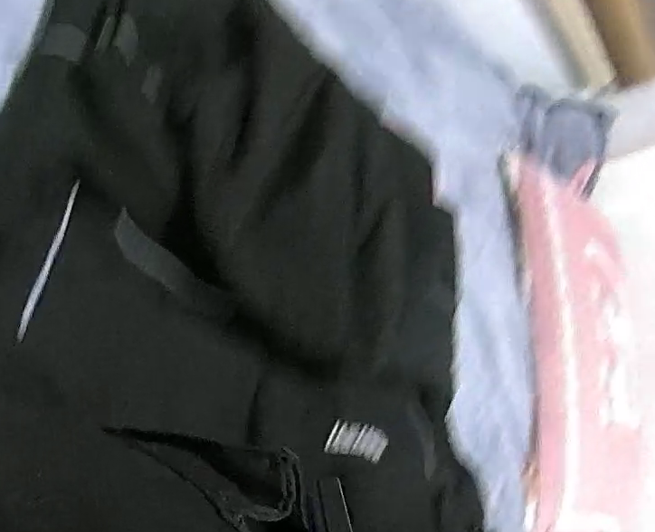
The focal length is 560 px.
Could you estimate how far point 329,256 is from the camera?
1.189 feet

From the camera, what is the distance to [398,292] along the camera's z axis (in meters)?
0.414

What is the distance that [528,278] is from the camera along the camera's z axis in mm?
932

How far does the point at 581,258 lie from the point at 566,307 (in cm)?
12.2

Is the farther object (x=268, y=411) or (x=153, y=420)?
(x=268, y=411)

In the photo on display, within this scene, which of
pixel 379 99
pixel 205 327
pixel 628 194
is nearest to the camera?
pixel 205 327

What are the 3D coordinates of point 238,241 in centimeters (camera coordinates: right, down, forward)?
(-5.0, -1.4, 31.9)

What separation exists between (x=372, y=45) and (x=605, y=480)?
0.767 meters

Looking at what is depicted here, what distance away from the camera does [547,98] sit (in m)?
1.181

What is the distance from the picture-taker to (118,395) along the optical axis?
0.270 m

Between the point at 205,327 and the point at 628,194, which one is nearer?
the point at 205,327

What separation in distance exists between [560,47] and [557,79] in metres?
0.096

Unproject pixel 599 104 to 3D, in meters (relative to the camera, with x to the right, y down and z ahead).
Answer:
(0.618, -0.380, 1.144)

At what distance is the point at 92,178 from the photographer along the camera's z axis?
0.287 m

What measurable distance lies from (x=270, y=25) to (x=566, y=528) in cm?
78.0

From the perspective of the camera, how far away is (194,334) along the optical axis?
32.4 cm

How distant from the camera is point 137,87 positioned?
302mm

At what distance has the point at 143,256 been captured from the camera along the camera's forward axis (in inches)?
12.12

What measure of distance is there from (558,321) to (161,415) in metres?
0.745

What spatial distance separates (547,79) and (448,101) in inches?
16.16

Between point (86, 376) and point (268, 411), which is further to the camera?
point (268, 411)

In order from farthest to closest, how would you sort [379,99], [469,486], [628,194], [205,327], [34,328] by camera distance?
[628,194]
[379,99]
[469,486]
[205,327]
[34,328]

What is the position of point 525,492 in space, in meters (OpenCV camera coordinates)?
(0.298, 0.322, 0.745)
